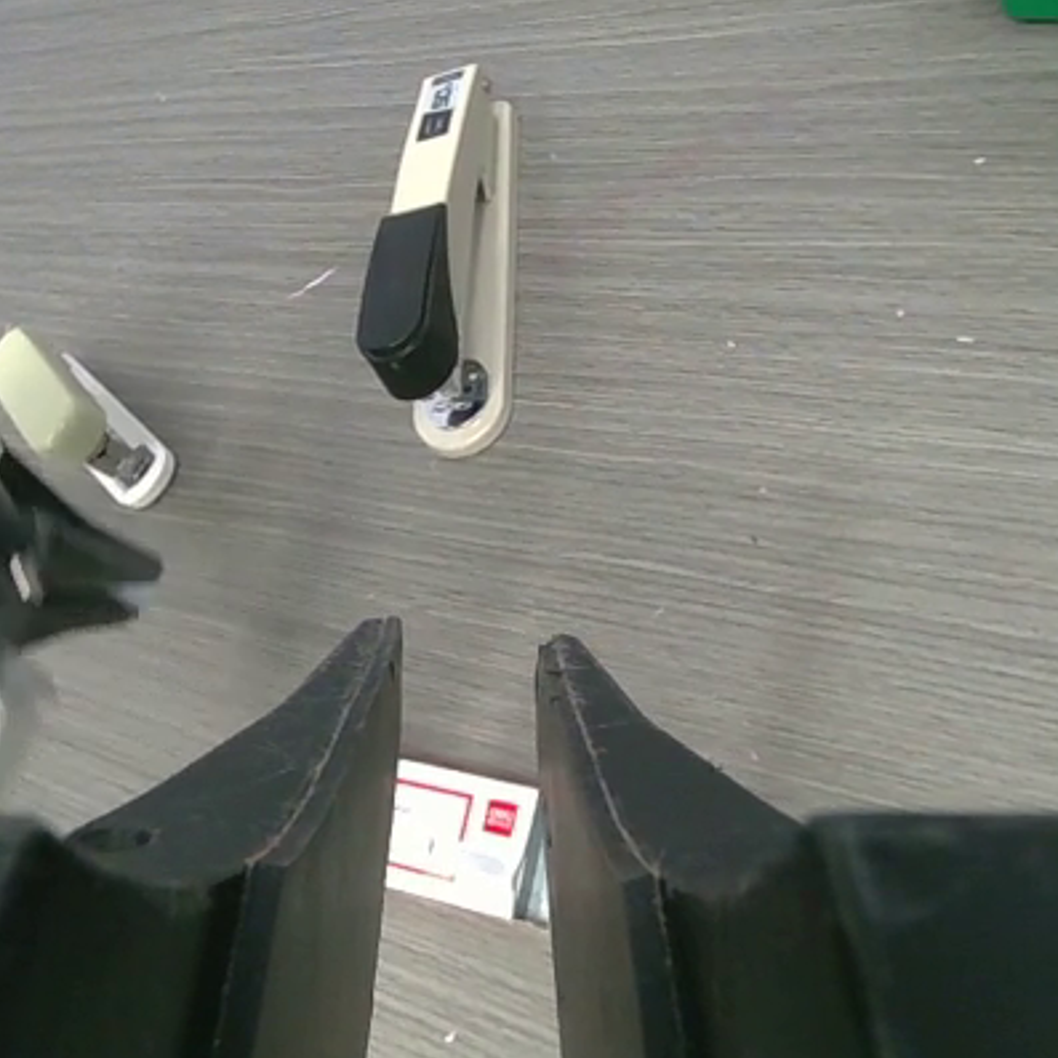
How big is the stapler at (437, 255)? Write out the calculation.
True span: about 14.4 cm
Opposite edges: (433, 448), (441, 75)
Span in pixels = sqrt((441 - 433)^2 + (448 - 75)^2) = 373 px
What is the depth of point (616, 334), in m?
0.366
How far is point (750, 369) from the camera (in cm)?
34.0
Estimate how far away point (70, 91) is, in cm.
57.0
